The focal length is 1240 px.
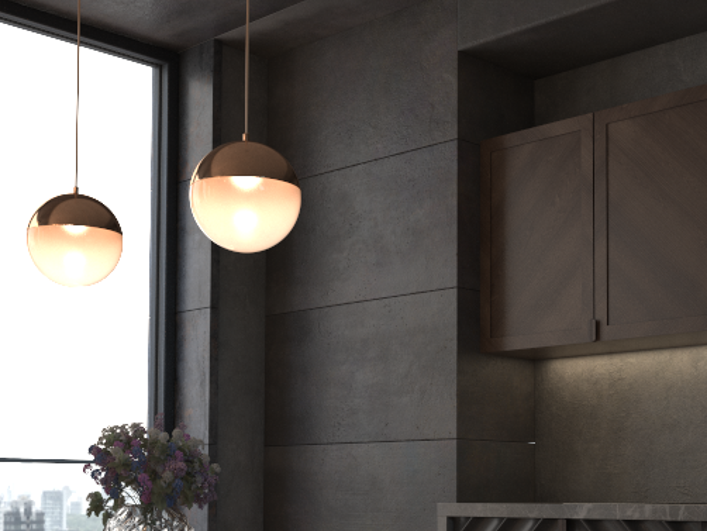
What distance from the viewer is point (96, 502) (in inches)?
110

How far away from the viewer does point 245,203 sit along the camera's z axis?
266 cm

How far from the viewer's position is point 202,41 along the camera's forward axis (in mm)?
5809

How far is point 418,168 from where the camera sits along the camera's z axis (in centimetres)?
518

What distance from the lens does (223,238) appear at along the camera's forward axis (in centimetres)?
271

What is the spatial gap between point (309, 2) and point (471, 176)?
1.00m

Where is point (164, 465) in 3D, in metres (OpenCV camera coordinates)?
(-0.43, 0.45, 2.82)

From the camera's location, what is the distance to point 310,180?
567 cm

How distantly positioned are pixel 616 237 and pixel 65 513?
256cm

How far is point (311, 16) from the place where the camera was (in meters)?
5.48

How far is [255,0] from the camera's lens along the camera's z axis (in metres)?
5.33

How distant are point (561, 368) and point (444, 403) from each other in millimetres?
554

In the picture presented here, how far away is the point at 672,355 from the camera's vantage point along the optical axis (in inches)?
186

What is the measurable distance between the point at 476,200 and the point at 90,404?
1873 mm

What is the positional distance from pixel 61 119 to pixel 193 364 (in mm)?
1176

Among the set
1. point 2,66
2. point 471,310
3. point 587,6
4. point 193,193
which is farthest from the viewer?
point 2,66

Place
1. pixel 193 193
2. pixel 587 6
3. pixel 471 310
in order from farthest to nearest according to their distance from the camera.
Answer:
pixel 471 310, pixel 587 6, pixel 193 193

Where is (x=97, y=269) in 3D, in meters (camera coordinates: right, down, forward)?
(-0.64, 0.02, 3.21)

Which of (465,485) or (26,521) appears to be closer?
(465,485)

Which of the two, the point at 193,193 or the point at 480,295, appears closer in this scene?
the point at 193,193

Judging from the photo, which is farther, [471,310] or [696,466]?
[471,310]

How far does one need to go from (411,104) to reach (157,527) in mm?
2846

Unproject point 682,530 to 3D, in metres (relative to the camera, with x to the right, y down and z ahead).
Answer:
(1.07, 0.86, 3.93)
